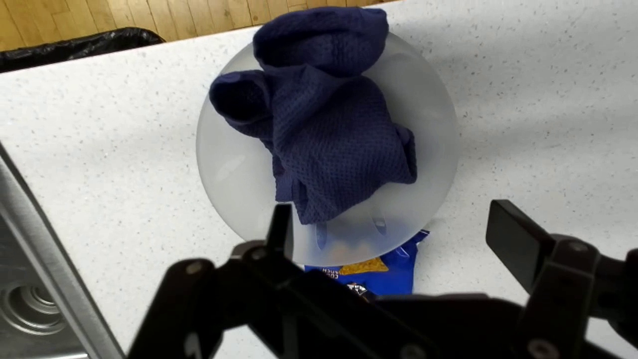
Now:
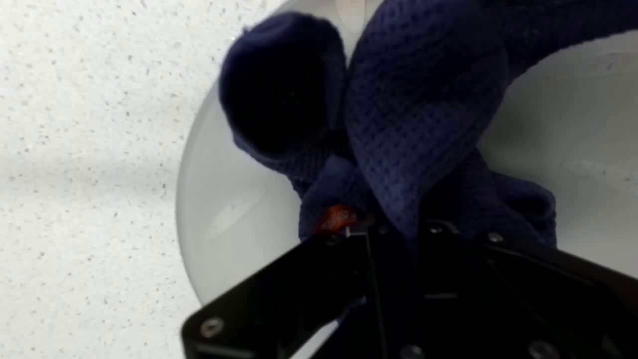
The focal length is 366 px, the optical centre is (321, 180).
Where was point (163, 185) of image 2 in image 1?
[186, 165]
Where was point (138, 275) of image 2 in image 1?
[180, 227]
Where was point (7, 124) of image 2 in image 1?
[90, 143]
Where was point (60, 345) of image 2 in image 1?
[137, 284]
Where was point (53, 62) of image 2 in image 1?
[113, 102]
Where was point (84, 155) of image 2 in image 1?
[137, 154]
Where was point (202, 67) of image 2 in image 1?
[197, 90]
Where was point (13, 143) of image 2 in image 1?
[95, 154]
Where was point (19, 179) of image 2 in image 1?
[100, 176]
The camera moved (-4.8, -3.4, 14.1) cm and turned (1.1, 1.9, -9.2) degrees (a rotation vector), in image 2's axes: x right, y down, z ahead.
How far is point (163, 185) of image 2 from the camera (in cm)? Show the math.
In image 1: (186, 165)
Lens distortion: small
With the camera's turn undone = (186, 165) rotated by (-1.1, -1.9, 9.2) degrees = (176, 149)
Parallax in y = 149 - 185 = -36 px
Pixels from centre = 149 - 180 = -31 px
Depth = (focal length * move down - pixels from centre * move ahead) / parallax = (366 * (-3.4) - (-31) * 14.1) / (-36) = (-1244.4 - (-437.1)) / (-36) = -807.3 / (-36) = 22.4 cm
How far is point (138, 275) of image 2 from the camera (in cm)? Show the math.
In image 1: (180, 227)
Lens distortion: small
With the camera's turn undone = (180, 227) rotated by (-1.1, -1.9, 9.2) degrees = (159, 210)
Parallax in y = 210 - 275 = -65 px
Pixels from centre = 210 - 180 = 30 px
Depth = (focal length * move down - pixels from centre * move ahead) / parallax = (366 * (-3.4) - 30 * 14.1) / (-65) = (-1244.4 - 423) / (-65) = -1667.4 / (-65) = 25.7 cm
